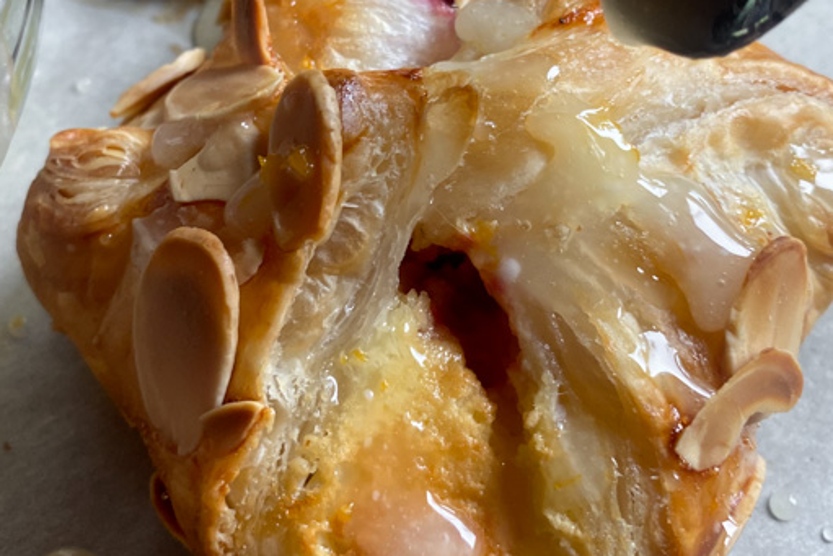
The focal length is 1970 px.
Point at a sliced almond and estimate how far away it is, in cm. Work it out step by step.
Location: (185, 333)
Edge pixels: (178, 454), (193, 229)
Size in pixels = √((193 − 178)² + (454 − 229)²) = 225 px
Real size ≈ 2.0 cm
Depth = focal length × real size / size in pixels = 1970 × 2.0 / 225 = 17.5 cm
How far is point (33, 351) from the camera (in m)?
0.199
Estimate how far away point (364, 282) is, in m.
0.172
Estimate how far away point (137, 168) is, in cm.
18.7
